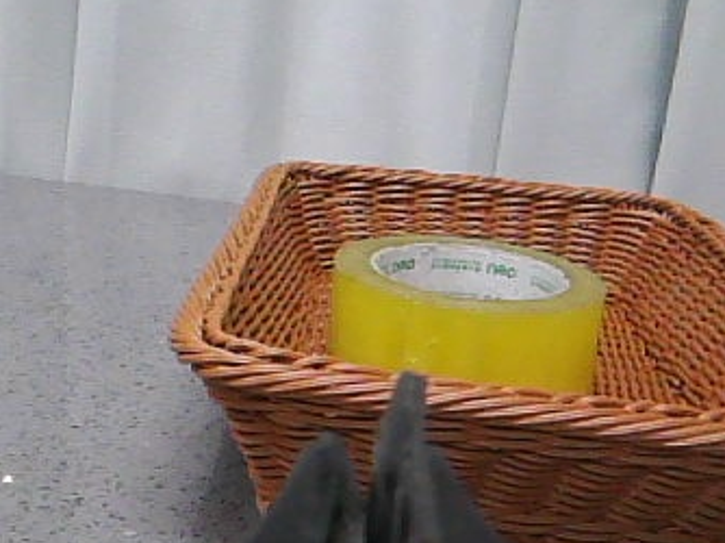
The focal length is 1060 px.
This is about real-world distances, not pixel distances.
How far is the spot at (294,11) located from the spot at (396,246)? About 35.2 cm.
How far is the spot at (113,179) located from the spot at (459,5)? About 28.5 cm.
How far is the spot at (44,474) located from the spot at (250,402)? About 10.1 cm.
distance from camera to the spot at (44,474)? It's 36.3 cm away.
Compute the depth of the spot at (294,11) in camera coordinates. 76.2 cm, roughly.
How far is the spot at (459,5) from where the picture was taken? Around 74.8 cm.
